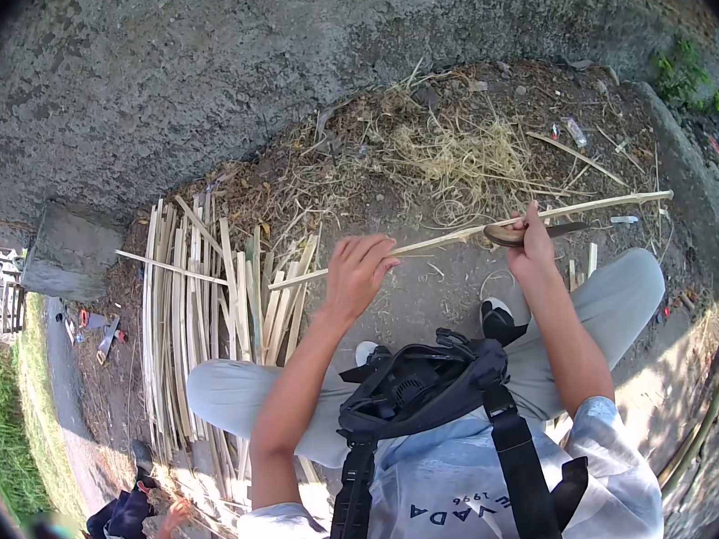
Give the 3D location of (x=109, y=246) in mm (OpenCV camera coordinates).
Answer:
(-1313, -124, 1049)

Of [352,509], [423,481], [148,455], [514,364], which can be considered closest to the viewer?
[352,509]

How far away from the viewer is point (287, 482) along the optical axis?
0.29 metres

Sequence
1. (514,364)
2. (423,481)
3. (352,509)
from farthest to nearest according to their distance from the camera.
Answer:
(514,364) → (423,481) → (352,509)

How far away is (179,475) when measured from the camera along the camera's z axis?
89.5 centimetres

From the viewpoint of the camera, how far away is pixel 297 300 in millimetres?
905

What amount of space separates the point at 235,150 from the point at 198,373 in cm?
94.6

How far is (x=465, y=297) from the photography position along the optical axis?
784 mm

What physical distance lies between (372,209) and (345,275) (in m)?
0.54

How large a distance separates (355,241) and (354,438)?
26.7 centimetres

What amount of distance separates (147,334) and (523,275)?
1.37m

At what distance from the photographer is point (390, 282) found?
2.771ft

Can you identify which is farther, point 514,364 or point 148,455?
point 148,455

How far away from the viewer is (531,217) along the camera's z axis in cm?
36.8

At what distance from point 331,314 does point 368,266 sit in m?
0.09

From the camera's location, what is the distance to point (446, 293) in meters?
0.80

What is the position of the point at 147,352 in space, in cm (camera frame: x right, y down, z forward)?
(-95.6, 37.2, 97.2)

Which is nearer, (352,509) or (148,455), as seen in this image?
(352,509)

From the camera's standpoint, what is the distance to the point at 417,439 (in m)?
0.38

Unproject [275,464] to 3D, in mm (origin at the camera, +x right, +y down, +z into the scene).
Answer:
(-112, 258, 298)

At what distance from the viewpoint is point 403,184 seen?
33.65 inches

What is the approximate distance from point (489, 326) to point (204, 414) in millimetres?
703
